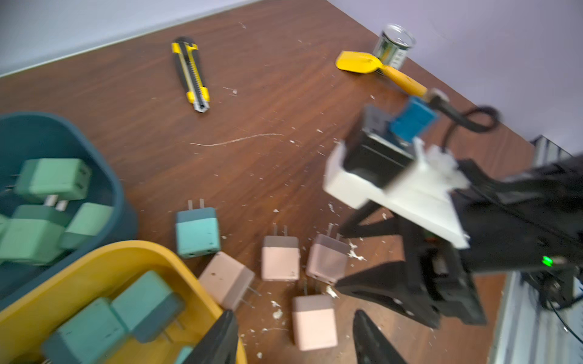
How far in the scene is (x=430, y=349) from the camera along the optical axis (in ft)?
0.793

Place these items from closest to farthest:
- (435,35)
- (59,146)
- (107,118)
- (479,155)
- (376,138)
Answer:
(376,138), (59,146), (107,118), (479,155), (435,35)

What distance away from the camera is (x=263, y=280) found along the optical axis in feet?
0.726

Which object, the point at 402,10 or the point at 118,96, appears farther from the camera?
the point at 402,10

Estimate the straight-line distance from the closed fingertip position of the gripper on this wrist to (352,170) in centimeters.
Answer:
7.5

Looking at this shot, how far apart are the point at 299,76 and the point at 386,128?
0.363 metres

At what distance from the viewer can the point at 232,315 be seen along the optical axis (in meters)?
0.088

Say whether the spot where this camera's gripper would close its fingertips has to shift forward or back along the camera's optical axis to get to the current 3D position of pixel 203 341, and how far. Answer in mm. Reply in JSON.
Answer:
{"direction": "back", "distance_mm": 21}

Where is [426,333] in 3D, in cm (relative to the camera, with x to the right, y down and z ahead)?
(16.4, 15.5, 24.8)

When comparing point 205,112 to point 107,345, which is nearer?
point 107,345

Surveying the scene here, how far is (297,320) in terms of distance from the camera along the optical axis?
20.3 cm

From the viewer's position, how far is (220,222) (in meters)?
0.254

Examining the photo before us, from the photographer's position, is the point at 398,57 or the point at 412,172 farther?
the point at 398,57

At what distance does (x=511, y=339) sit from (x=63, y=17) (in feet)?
2.553

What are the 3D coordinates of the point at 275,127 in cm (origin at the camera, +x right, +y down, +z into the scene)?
(-2.7, -10.8, 34.1)

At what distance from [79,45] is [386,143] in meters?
0.512

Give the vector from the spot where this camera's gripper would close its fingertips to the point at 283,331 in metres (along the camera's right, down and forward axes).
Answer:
(-0.009, 0.083, 0.124)

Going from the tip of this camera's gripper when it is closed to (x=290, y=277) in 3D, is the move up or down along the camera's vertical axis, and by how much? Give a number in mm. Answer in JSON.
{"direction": "down", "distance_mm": 30}

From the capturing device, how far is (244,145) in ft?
1.027

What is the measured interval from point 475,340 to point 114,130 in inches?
21.40

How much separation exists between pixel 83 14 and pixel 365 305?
587 millimetres

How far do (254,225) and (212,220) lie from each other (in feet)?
0.179

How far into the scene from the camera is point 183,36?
1.191ft

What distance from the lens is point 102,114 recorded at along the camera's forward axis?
28.9cm

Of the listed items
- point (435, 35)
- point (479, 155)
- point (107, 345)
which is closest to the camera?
point (107, 345)

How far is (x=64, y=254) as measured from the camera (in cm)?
19.9

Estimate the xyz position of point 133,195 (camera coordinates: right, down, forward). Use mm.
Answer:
(-192, -3, 248)
